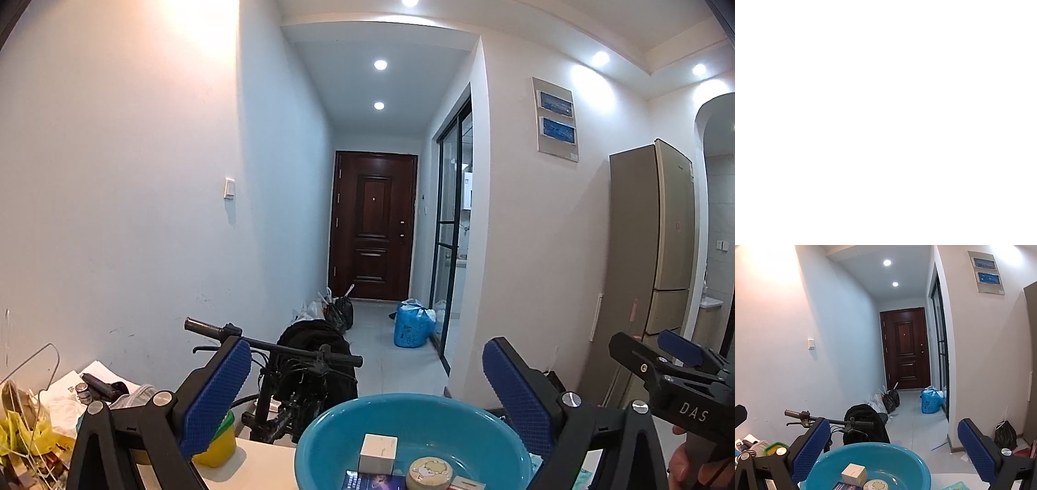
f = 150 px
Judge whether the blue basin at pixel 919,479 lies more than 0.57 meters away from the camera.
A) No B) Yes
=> A
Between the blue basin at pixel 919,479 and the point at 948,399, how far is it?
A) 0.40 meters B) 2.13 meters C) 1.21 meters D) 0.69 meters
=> B
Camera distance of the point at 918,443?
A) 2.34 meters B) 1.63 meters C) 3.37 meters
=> B
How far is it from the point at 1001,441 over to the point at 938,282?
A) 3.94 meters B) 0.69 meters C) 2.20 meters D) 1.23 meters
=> C
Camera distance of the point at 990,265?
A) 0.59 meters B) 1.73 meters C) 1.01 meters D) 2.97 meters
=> C
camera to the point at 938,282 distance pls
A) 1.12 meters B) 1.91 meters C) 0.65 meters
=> B
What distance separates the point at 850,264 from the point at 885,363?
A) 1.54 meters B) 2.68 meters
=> B
